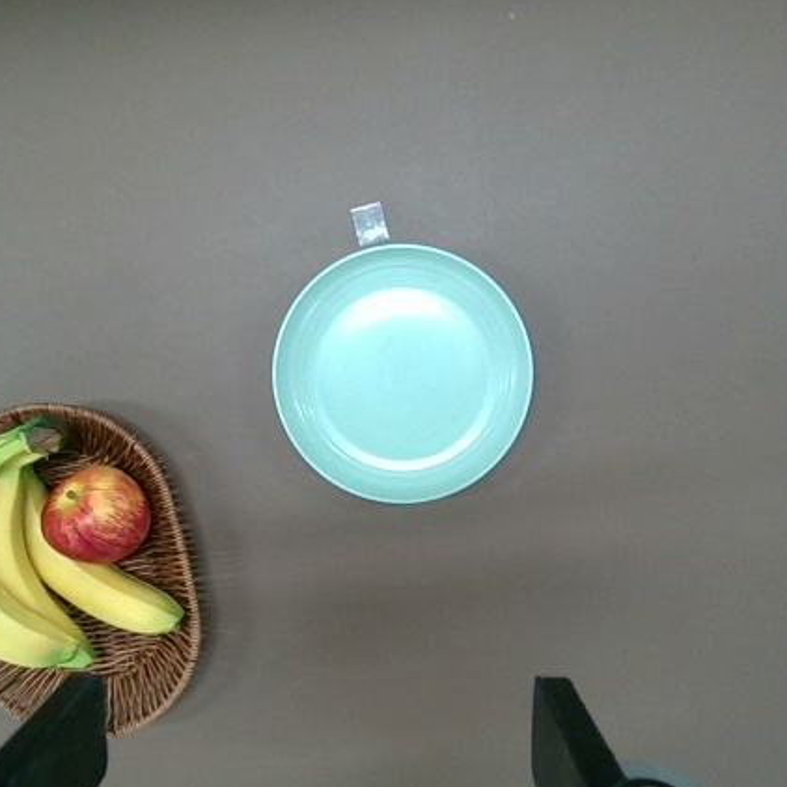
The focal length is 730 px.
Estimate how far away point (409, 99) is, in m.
0.550
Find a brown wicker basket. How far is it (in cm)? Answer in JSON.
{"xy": [148, 672], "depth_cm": 60.2}
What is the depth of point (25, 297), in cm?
58.8
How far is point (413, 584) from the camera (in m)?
0.590
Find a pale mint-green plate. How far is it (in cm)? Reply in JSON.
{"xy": [403, 375], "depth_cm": 57.0}
